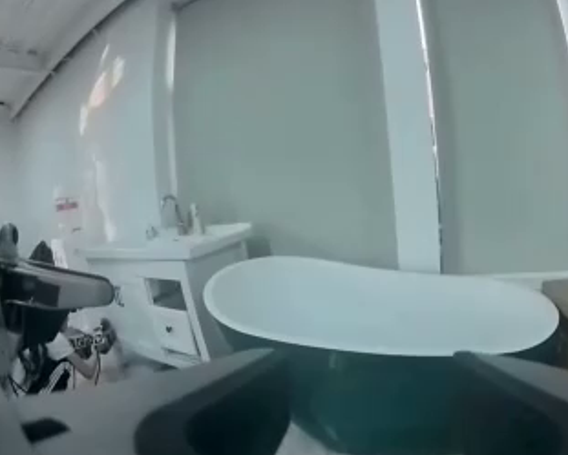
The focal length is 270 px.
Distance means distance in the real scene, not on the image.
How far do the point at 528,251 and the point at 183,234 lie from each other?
6.632ft

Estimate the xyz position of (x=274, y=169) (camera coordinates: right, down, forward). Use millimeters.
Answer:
(-62, -350, 1680)

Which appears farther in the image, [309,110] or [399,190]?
[309,110]

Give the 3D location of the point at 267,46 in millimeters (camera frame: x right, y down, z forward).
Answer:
(-158, -1131, 1600)

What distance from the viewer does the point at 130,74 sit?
6.623 feet

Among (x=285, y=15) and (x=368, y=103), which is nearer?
(x=368, y=103)

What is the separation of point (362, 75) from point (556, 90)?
1046mm

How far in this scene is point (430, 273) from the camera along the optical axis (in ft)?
3.89

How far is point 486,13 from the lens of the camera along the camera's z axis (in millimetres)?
952

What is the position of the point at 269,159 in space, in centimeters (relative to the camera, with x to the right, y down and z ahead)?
(-9.7, -40.9, 169.3)

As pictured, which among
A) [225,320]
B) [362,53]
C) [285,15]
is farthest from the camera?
[285,15]

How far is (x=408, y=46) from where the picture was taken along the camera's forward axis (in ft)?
3.59

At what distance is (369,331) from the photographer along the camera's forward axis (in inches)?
47.29

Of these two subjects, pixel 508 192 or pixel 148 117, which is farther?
pixel 148 117

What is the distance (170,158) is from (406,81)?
1.72m

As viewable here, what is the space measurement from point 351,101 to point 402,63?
1.136 ft

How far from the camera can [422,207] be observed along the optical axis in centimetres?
116.5

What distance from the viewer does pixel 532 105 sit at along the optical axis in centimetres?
92.9

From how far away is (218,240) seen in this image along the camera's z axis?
1.40 m

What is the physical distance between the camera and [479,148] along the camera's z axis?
1109 millimetres

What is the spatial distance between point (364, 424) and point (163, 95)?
91.94 inches

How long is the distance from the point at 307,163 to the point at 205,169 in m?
0.79

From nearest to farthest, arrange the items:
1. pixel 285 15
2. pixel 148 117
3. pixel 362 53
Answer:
pixel 362 53
pixel 285 15
pixel 148 117
